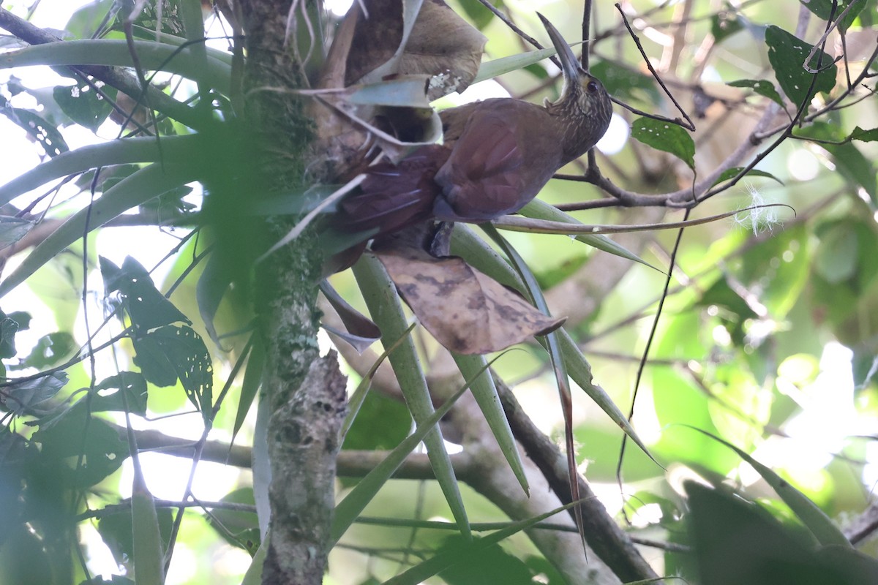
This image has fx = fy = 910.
(1) As seen in the photo, which lies farther from the camera: the bird at (484, 158) or the serrated leaf at (583, 238)? Return JSON.
Solution: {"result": "serrated leaf"}
(2) Grasp planning: width of the green leaf at (409, 374)? Measure in millimeters. Return JSON.
Solution: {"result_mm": 25}
(3) What would you say the width of the serrated leaf at (583, 238) is? Measure in millimeters. Return JSON.
Solution: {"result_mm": 16}
(4) Estimate the bird at (484, 158)'s real width, not how big it looks in the image. Measure in millimeters. Return JSON.
Solution: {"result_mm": 93}
(5) Grasp planning: width of the dead leaf on trunk at (462, 302)? Measure in millimeters. Return JSON.
Solution: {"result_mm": 58}
(6) What's the as-the-crow-flies distance from the green leaf at (409, 374) to the bird at (484, 158)? Measure in millimeters. Return JSON.
Solution: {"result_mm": 230}
